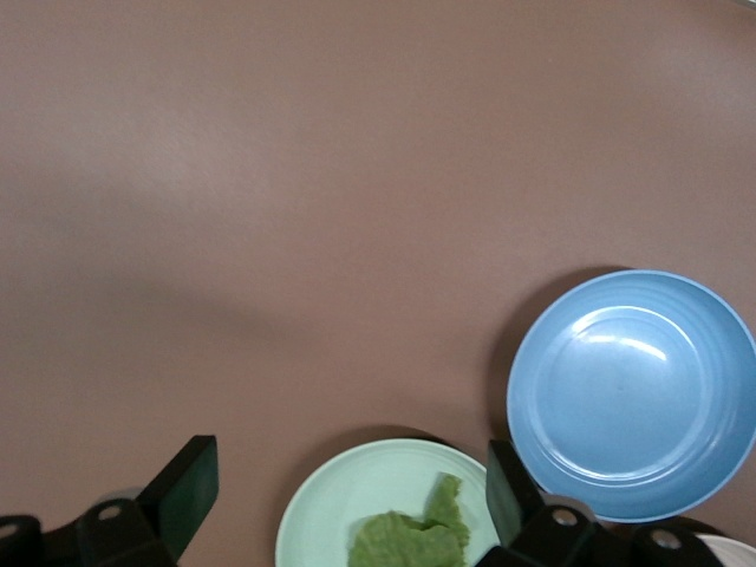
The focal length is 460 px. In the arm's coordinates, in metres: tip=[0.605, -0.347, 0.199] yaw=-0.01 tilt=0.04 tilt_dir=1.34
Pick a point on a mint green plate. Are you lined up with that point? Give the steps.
Mint green plate: at (379, 477)
Going straight down, the gripper lands at: (367, 353)
Gap right in the picture ~ 0.008 m
Gap up in the picture ~ -0.101 m
Picture right, in the arm's axes = (cos(yaw), sin(yaw)) = (cos(-0.01), sin(-0.01)) = (1.000, -0.010)
Picture up, in the arm's axes = (-sin(yaw), cos(yaw)) = (0.010, 1.000)
Move = gap right * picture right + gap up * picture up = 0.008 * (1.000, -0.010) + (-0.101) * (0.010, 1.000) = (0.007, -0.101) m
Target = tip + move = (0.605, -0.347) + (0.007, -0.101) = (0.612, -0.448) m
Length of the move = sqrt(0.007**2 + (-0.101)**2) = 0.101 m
Lined up (within 0.02 m)? 0.101 >= 0.02, so no
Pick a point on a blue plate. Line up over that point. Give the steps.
Blue plate: at (631, 396)
Going straight down, the gripper lands at: (367, 353)
Gap right in the picture ~ 0.211 m
Gap up in the picture ~ -0.038 m
Picture right, in the arm's axes = (cos(yaw), sin(yaw)) = (cos(-0.01), sin(-0.01)) = (1.000, -0.010)
Picture up, in the arm's axes = (-sin(yaw), cos(yaw)) = (0.010, 1.000)
Move = gap right * picture right + gap up * picture up = 0.211 * (1.000, -0.010) + (-0.038) * (0.010, 1.000) = (0.211, -0.040) m
Target = tip + move = (0.605, -0.347) + (0.211, -0.040) = (0.816, -0.387) m
Length of the move = sqrt(0.211**2 + (-0.040)**2) = 0.215 m
Already lined up (within 0.02 m)? 0.215 >= 0.02, so no
